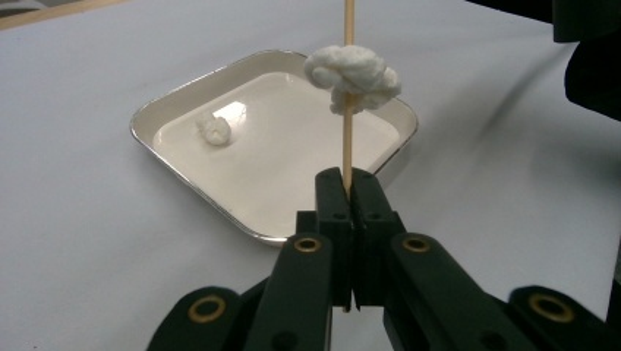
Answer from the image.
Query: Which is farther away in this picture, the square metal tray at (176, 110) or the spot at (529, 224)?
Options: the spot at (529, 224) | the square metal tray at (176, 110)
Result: the square metal tray at (176, 110)
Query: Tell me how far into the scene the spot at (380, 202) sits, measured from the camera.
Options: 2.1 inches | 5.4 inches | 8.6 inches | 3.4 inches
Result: 3.4 inches
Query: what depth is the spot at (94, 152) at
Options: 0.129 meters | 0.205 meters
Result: 0.205 meters
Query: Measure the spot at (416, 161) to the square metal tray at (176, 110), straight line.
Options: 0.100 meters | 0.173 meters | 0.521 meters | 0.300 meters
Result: 0.173 meters
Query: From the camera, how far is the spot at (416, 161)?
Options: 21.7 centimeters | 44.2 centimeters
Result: 21.7 centimeters
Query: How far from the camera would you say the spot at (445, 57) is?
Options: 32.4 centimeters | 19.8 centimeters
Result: 32.4 centimeters
